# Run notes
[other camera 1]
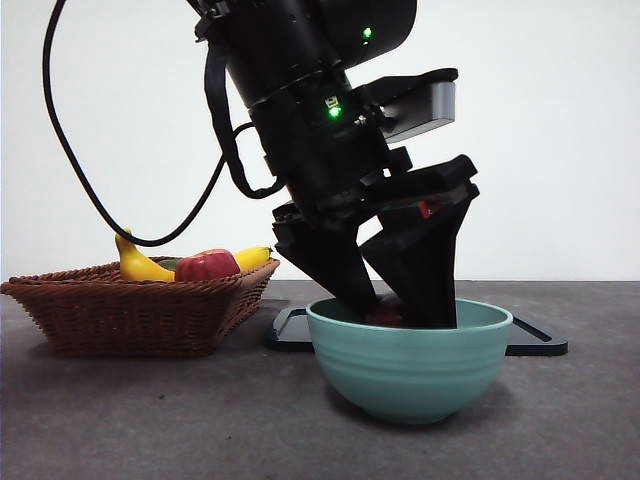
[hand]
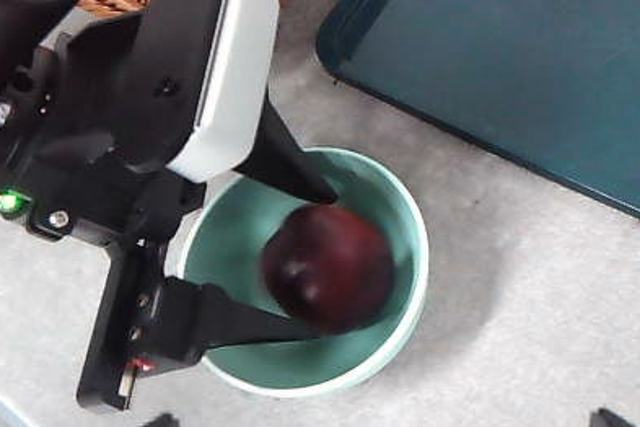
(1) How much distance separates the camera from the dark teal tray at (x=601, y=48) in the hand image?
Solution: 39.1 centimeters
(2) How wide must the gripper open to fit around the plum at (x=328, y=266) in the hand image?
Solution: 6.1 centimeters
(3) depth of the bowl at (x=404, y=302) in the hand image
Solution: 34.4 centimeters
